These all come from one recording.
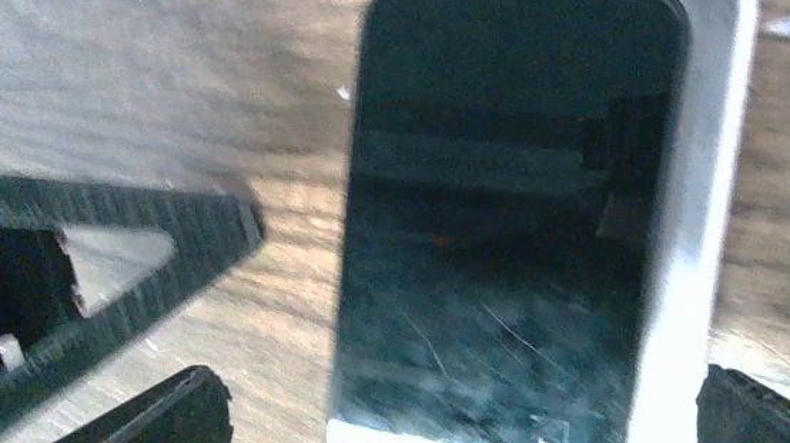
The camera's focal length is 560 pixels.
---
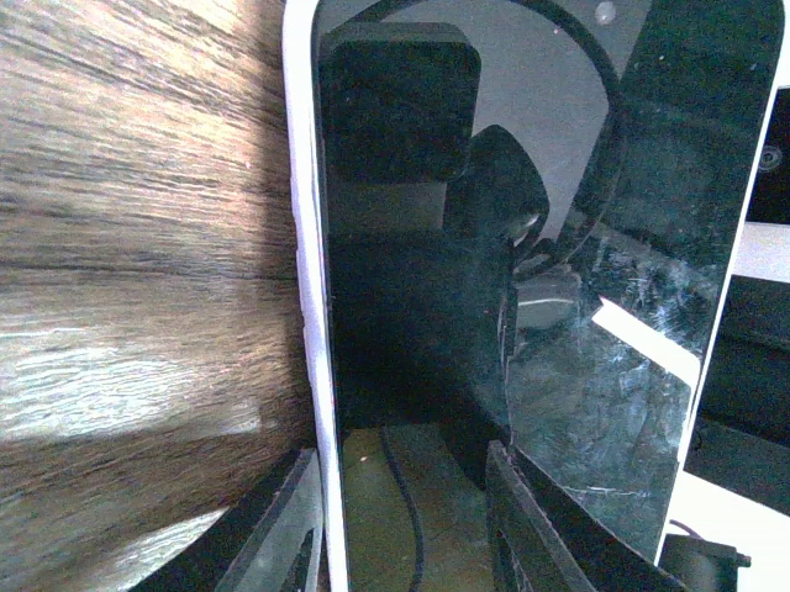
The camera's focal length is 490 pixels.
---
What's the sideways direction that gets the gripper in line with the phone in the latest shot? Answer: Right
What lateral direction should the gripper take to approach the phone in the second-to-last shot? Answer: Right
